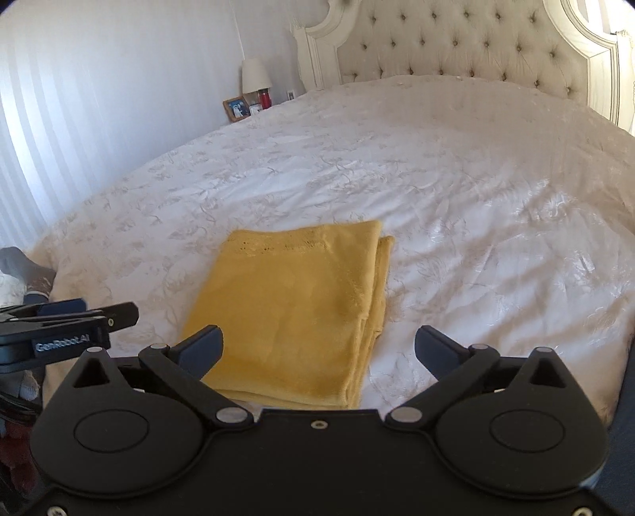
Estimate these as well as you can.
Operator: The spot at pixel x=206, y=120 from the spot at pixel x=306, y=65, distance, in mm?
Robot: About 731 mm.
Operator: From the viewpoint of this shot, is the spot at pixel x=414, y=266 under 500 mm away? (Y/N)
Robot: Y.
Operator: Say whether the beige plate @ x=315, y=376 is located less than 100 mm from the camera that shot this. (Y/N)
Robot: The camera can't see the beige plate from here.
Operator: How far apart, point to point, are the spot at pixel x=95, y=321 and the white bedspread @ x=456, y=206, in mm?
Robot: About 458 mm.
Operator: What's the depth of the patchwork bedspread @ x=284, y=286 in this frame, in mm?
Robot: I can't find the patchwork bedspread in this picture.
